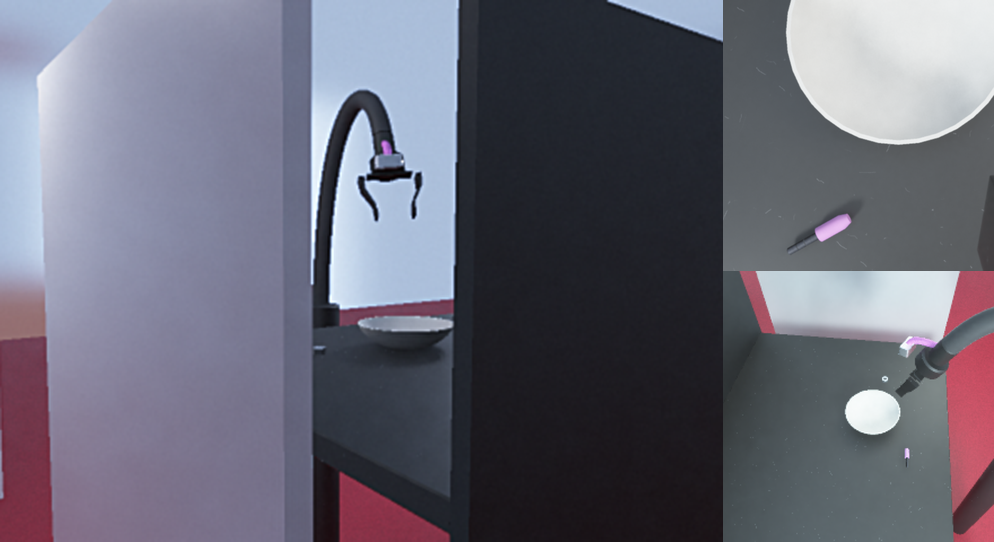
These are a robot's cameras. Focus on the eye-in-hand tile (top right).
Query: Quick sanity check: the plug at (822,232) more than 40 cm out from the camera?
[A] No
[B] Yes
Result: [A]
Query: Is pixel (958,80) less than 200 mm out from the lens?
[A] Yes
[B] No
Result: [B]
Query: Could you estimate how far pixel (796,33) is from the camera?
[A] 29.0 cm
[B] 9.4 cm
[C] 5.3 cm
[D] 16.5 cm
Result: [A]
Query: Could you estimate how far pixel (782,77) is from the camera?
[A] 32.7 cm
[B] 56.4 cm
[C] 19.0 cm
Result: [A]
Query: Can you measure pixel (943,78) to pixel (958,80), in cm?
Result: 1.3 cm.
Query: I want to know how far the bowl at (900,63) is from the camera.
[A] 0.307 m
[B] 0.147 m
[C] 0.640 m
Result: [A]
